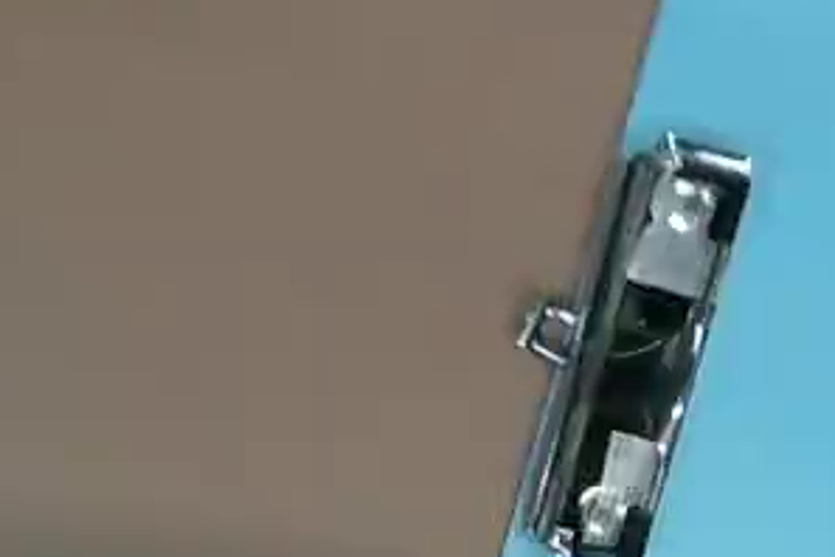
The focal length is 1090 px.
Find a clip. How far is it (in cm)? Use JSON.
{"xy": [631, 355], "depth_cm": 23.9}
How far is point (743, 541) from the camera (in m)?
0.25
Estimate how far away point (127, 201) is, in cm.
24.2
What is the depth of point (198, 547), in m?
0.25
